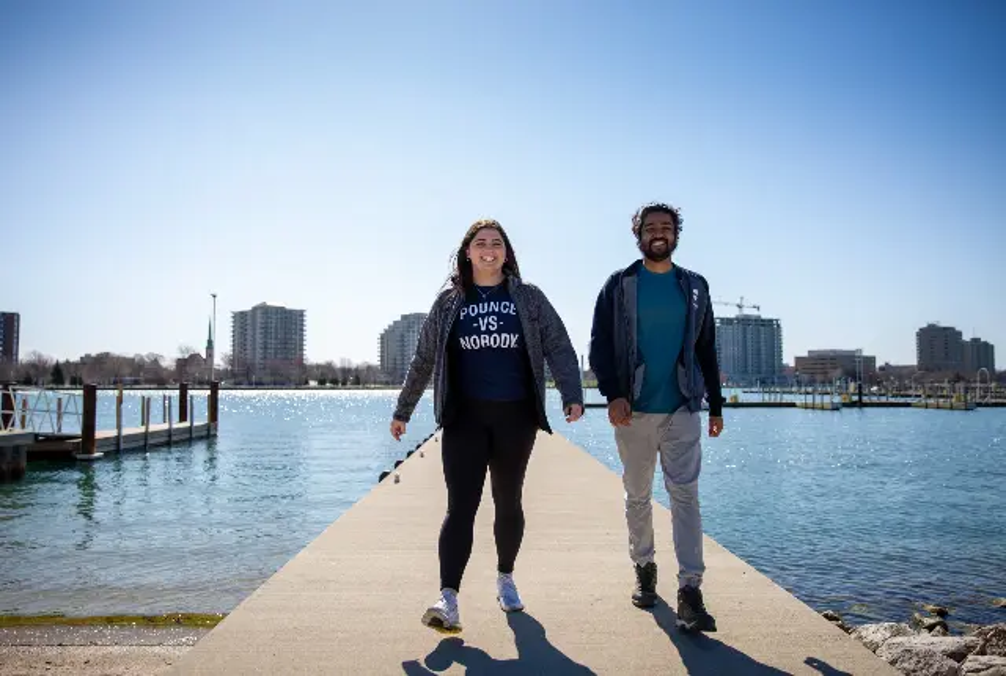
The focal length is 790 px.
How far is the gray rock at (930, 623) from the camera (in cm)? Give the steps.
Opposite edges: (910, 621), (948, 626)
Actual span ≈ 38.8 cm
Span in the image = √((948 − 910)² + (626 − 621)²) = 38 px
Distance from the camera = focal length × actual span / span in the image = 790 × 38.8 / 38 = 806.6 cm
